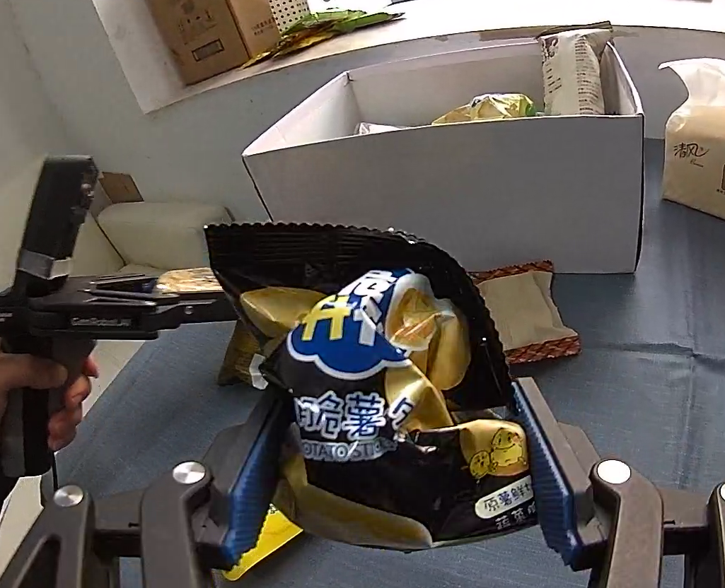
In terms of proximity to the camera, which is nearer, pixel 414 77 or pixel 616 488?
pixel 616 488

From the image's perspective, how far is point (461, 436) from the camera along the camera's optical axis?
0.088m

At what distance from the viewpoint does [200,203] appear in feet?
3.139

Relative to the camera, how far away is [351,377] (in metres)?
0.089

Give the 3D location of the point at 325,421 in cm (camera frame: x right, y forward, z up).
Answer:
(-0.8, 8.7, -2.6)

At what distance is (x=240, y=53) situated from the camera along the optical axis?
0.773 metres

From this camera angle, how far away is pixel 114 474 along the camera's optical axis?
286mm

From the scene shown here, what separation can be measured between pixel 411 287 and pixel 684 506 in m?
0.086

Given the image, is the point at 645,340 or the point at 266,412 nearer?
the point at 266,412

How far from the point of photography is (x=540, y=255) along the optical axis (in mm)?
286

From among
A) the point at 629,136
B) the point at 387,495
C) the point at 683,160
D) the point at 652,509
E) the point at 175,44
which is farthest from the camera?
the point at 175,44

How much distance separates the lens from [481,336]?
0.393 feet

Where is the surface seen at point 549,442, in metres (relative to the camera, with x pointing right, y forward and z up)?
(0.039, 0.082, -0.032)

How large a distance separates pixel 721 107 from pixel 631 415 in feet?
0.843

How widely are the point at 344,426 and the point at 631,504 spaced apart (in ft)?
0.191

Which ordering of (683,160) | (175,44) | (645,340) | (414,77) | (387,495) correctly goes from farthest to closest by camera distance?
(175,44) → (414,77) → (683,160) → (645,340) → (387,495)

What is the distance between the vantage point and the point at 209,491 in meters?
0.075

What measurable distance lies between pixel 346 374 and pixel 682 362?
22.3cm

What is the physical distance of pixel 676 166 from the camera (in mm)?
272

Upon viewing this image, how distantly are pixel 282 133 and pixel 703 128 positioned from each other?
1.160ft

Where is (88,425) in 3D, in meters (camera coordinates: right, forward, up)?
(-0.260, 0.338, -0.125)

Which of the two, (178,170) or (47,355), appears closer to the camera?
(47,355)

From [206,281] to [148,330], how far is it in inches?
2.70
